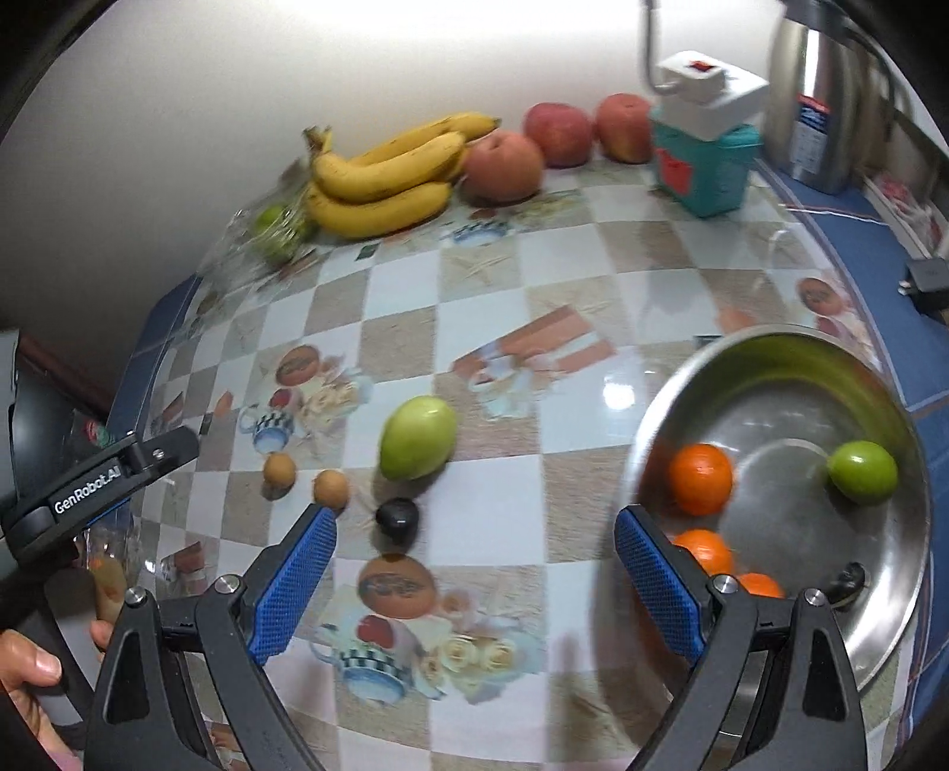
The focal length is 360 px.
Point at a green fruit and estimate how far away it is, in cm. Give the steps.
Location: (416, 443)
Edges: (417, 397), (417, 477)
Size in pixels = 477 - 397 = 80 px
Real size: about 4.5 cm
Distance = focal length * real size / size in pixels = 360 * 4.5 / 80 = 20.2 cm
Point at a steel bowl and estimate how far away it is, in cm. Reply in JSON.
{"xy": [779, 397], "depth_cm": 16.6}
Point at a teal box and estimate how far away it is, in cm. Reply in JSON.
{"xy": [706, 175], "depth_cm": 19.9}
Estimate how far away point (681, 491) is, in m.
0.150
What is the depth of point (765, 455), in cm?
16.1
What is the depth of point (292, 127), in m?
0.326
